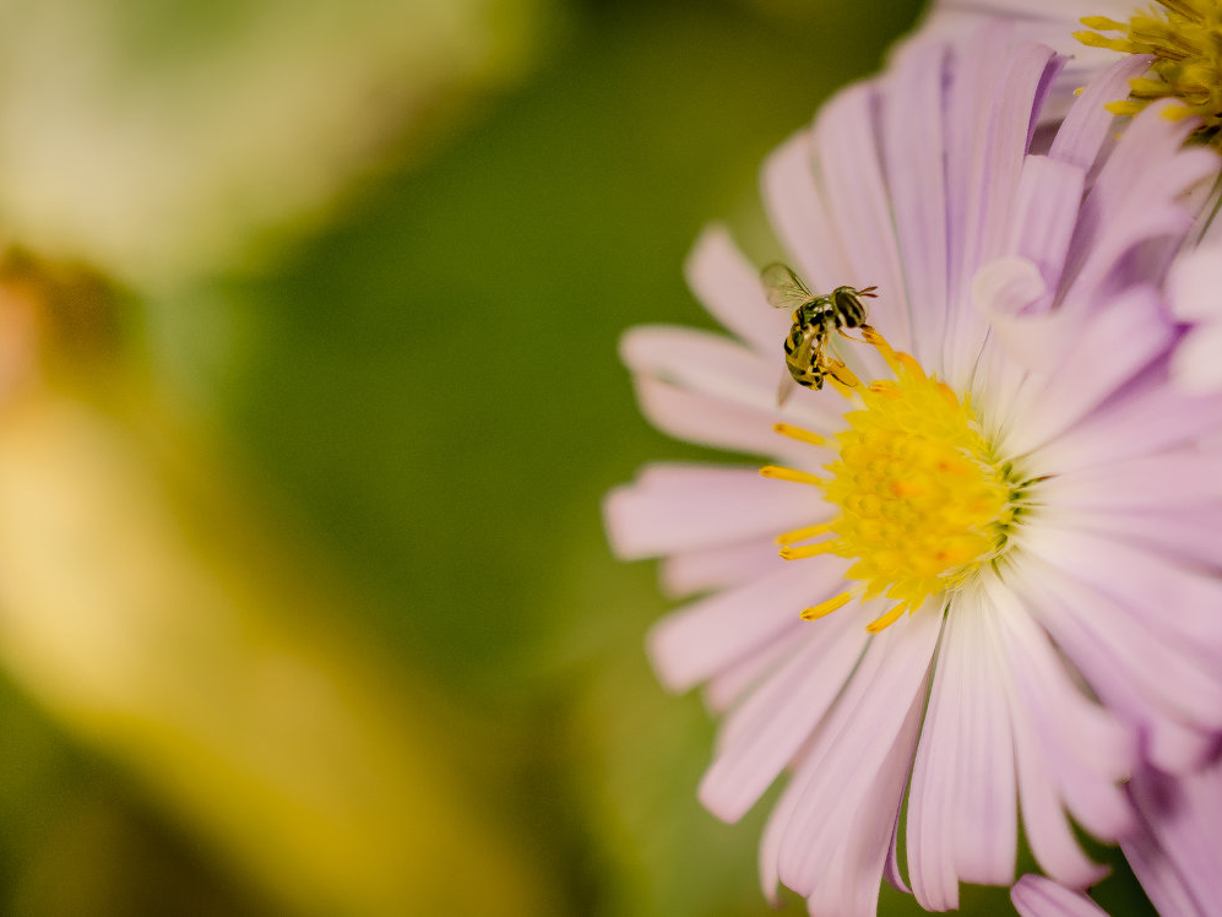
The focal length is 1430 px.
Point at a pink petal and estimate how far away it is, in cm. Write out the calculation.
Position in the image: (918, 189)
Edges: (910, 44), (930, 368)
Size in the image = √((930 − 910)² + (368 − 44)²) = 325 px
Actual size ≈ 1.5 cm
Distance = focal length × actual size / size in the image = 1430 × 1.5 / 325 = 6.6 cm
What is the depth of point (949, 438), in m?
0.07
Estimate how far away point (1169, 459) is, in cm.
5.3
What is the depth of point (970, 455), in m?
0.07
